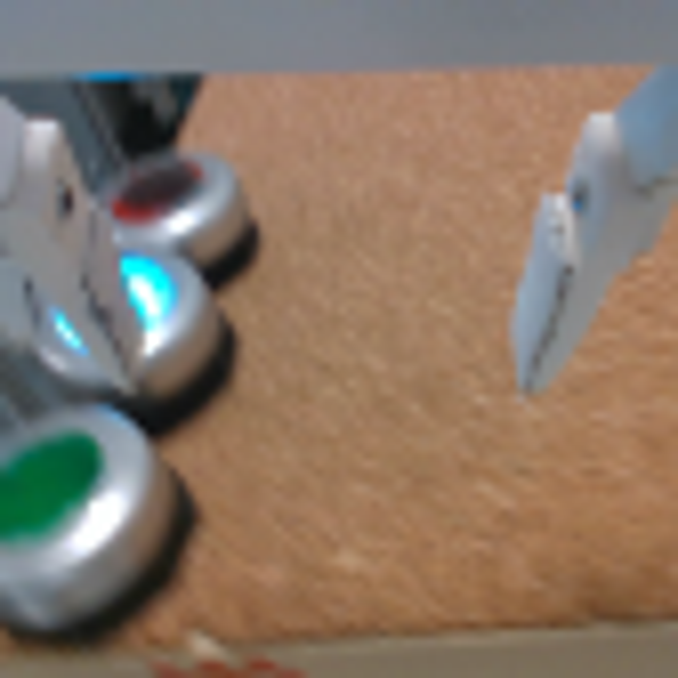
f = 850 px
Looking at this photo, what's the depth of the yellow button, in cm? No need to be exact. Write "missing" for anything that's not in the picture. missing
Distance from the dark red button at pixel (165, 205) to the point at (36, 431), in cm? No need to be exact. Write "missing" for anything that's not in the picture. ~12 cm
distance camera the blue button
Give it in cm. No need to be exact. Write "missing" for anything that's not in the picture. ~32 cm
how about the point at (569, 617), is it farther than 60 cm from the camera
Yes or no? no
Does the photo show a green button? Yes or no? yes
